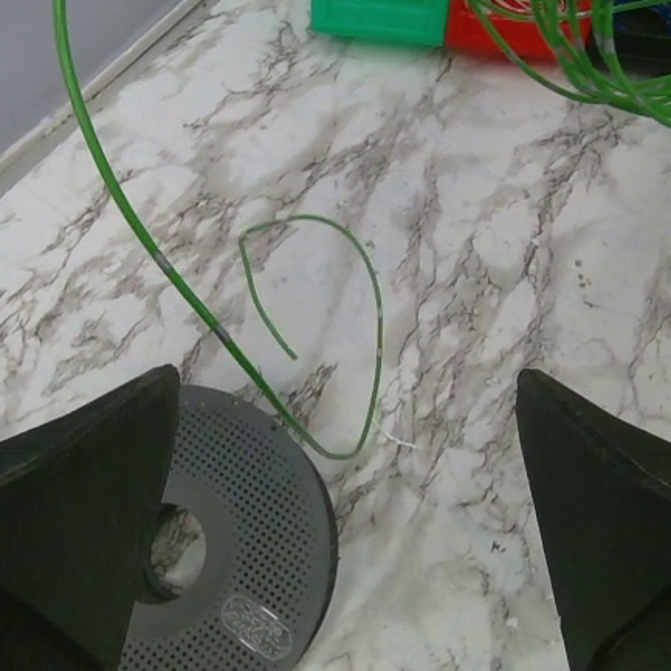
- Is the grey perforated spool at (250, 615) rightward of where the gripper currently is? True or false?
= False.
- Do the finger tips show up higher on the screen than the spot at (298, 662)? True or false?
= True.
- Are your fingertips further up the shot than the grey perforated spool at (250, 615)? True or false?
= True.
